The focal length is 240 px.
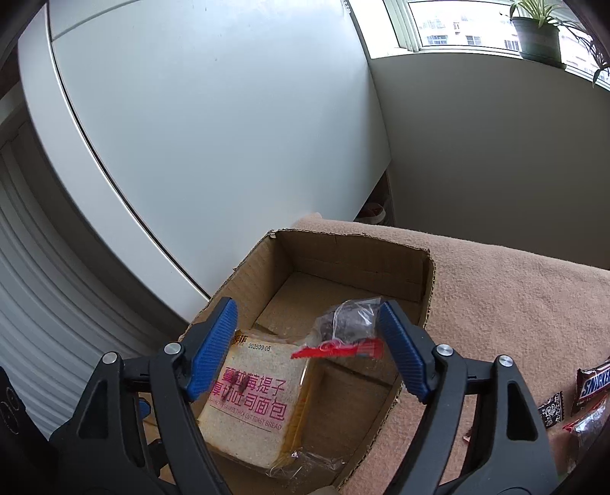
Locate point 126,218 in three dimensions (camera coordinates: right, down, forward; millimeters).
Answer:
(-164, -20, 167)

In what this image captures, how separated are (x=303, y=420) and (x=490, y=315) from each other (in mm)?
176

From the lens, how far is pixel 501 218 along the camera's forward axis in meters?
0.533

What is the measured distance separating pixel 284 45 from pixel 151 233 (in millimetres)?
328

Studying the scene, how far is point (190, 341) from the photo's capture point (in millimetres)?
78

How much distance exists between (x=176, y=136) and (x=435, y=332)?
305mm

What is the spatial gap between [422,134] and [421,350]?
0.635 m

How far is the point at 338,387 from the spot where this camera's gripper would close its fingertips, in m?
0.088

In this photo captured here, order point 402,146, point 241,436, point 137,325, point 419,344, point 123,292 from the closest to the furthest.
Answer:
1. point 419,344
2. point 241,436
3. point 123,292
4. point 137,325
5. point 402,146

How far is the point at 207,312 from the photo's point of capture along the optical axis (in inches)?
7.64

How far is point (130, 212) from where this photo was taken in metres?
0.171

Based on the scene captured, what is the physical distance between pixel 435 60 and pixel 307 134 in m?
0.402

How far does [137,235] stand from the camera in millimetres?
179

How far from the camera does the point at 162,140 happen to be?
18.5 centimetres

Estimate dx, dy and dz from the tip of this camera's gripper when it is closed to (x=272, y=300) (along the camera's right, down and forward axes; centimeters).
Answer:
(-3.8, 2.9, 11.9)

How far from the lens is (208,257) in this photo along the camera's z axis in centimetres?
25.4

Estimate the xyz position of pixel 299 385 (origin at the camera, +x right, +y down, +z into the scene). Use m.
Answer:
(-0.004, 0.095, 0.134)

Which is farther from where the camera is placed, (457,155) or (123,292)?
(457,155)

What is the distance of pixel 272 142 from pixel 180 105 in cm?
14.1

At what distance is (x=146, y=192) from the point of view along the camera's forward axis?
0.603 ft

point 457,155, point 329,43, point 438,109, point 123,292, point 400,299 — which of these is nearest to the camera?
point 400,299

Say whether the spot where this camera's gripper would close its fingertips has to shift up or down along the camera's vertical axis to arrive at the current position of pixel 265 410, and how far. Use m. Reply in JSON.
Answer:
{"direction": "down", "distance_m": 0.078}

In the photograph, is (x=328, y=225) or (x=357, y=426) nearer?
(x=357, y=426)

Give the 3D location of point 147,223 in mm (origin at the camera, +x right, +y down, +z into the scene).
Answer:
(-154, -16, 191)

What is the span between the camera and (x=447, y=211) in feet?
2.134

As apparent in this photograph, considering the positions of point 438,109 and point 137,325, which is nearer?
point 137,325

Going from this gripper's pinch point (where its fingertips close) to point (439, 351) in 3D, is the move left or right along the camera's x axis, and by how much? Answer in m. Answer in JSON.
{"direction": "right", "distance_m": 0.047}
